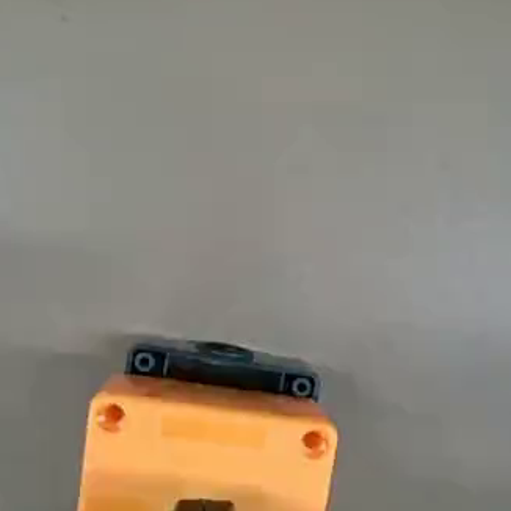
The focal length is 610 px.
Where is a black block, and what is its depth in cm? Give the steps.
Position in the image: (220, 369)
Edge pixels: (130, 352), (315, 378)
Span in the image = √((315 − 130)² + (378 − 352)²) = 187 px
Actual span ≈ 6.7 cm
Depth = focal length × actual span / span in the image = 610 × 6.7 / 187 = 21.9 cm
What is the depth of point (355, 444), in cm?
25.3
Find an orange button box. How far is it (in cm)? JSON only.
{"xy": [207, 475], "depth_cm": 17.0}
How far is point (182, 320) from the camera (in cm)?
24.4
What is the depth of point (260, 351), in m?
0.246
